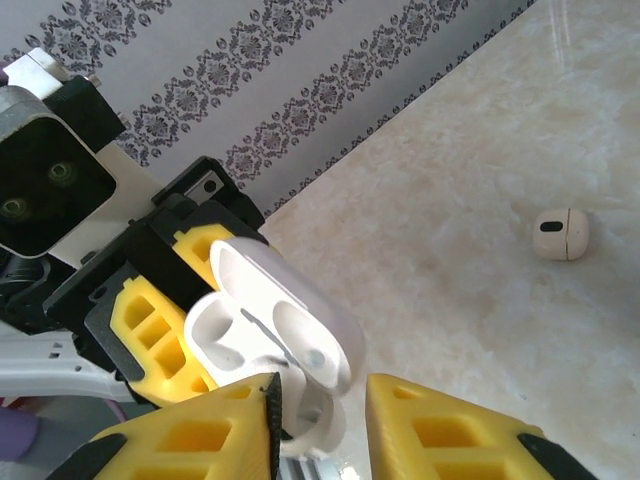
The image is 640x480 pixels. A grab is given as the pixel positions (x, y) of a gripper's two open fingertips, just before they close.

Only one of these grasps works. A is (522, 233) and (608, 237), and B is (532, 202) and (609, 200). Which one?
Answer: A

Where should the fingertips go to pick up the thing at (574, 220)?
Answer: [[524, 237], [603, 241]]

